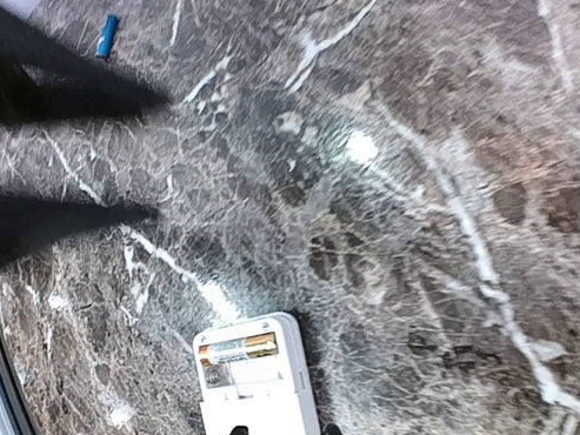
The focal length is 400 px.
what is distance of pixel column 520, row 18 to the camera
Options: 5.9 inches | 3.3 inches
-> 5.9 inches
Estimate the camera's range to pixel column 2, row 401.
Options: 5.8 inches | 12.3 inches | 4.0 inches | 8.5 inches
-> 12.3 inches
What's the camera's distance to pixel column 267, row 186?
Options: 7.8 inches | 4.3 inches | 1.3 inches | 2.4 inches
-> 7.8 inches
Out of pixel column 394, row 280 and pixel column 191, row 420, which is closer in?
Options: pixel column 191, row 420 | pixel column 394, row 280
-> pixel column 394, row 280
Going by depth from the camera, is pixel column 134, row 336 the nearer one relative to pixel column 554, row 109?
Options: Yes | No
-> No
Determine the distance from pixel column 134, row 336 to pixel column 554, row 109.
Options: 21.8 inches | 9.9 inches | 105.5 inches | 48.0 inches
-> 9.9 inches
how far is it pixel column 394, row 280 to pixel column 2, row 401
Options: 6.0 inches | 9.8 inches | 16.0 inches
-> 16.0 inches
